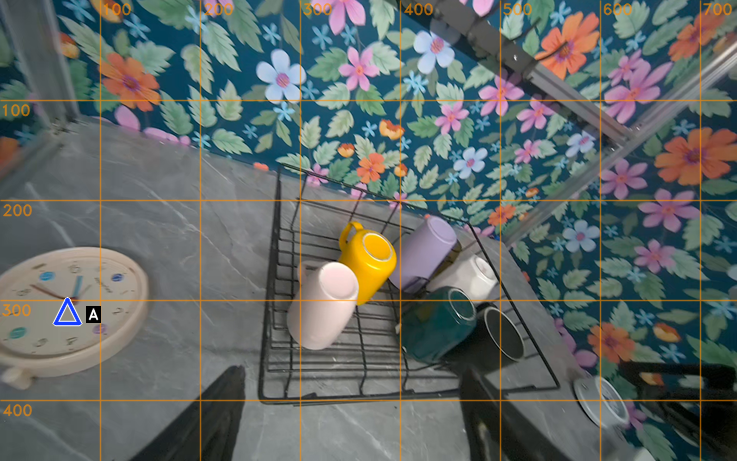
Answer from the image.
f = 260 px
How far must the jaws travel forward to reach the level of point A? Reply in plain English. 14.7cm in the pointing direction.
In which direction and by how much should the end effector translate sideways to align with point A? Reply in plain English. For point A: 29.5cm left.
